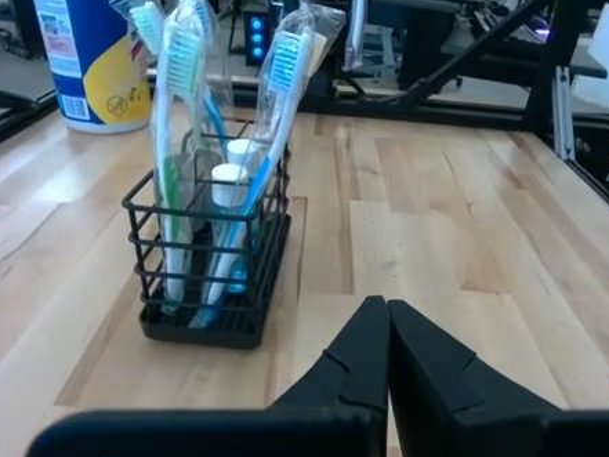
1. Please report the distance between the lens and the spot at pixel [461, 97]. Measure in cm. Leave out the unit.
75.8
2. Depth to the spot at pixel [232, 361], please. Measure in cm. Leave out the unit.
29.6
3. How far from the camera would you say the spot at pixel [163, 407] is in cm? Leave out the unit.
26.6
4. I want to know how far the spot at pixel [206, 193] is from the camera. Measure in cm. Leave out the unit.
28.6
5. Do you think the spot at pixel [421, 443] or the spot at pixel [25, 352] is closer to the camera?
spot at pixel [421, 443]
